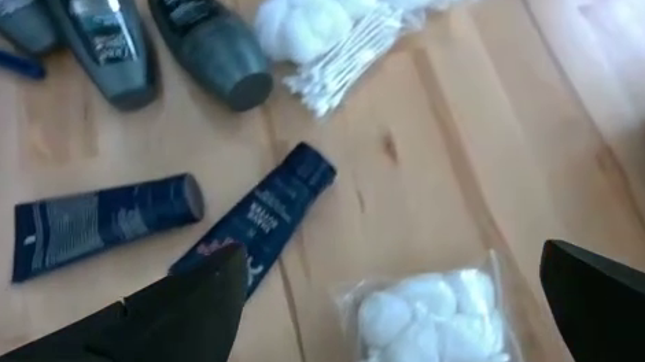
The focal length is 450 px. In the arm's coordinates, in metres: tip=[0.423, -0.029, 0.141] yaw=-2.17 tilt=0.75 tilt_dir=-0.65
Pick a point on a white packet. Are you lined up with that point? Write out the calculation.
White packet: pixel (427, 325)
Going straight down, the gripper lands at: (371, 321)
Error right in the picture ≈ 0.028 m
Error up in the picture ≈ -0.002 m
Picture right, in the arm's axes = (cos(yaw), sin(yaw)) = (cos(-2.17), sin(-2.17)) = (-0.564, -0.826)
Picture up, in the arm's axes = (-sin(yaw), cos(yaw)) = (0.826, -0.564)
Move = error right · picture right + error up · picture up = 0.028 · (-0.564, -0.826) + (-0.002) · (0.826, -0.564) = (-0.017, -0.022) m
Goal = tip + move = (0.423, -0.029) + (-0.017, -0.022) = (0.406, -0.051) m
Length of the move = √((-0.017)² + (-0.022)²) = 0.028 m
Lined up (within 0.02 m)? 0.028 ≥ 0.02, so no
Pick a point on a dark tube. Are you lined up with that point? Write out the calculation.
Dark tube: pixel (70, 226)
Going straight down, the gripper lands at: (371, 321)
Error right in the picture ≈ -0.161 m
Error up in the picture ≈ 0.046 m
Picture right, in the arm's axes = (cos(yaw), sin(yaw)) = (cos(-2.17), sin(-2.17)) = (-0.564, -0.826)
Picture up, in the arm's axes = (-sin(yaw), cos(yaw)) = (0.826, -0.564)
Move = error right · picture right + error up · picture up = -0.161 · (-0.564, -0.826) + 0.046 · (0.826, -0.564) = (0.129, 0.107) m
Goal = tip + move = (0.423, -0.029) + (0.129, 0.107) = (0.552, 0.078) m
Length of the move = √(0.129² + 0.107²) = 0.168 m
Lined up (within 0.02 m)? 0.168 ≥ 0.02, so no
